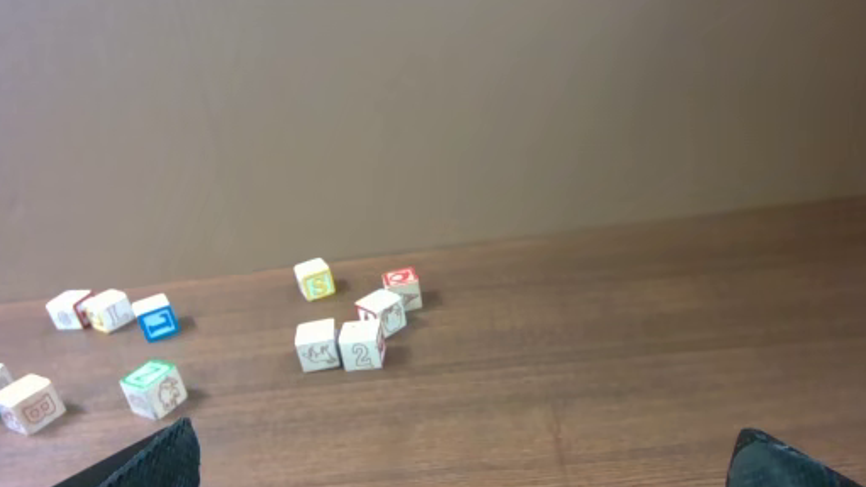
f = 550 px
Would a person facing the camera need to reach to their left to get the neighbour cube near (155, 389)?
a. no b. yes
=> a
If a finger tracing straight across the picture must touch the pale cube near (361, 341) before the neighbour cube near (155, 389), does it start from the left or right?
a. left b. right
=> b
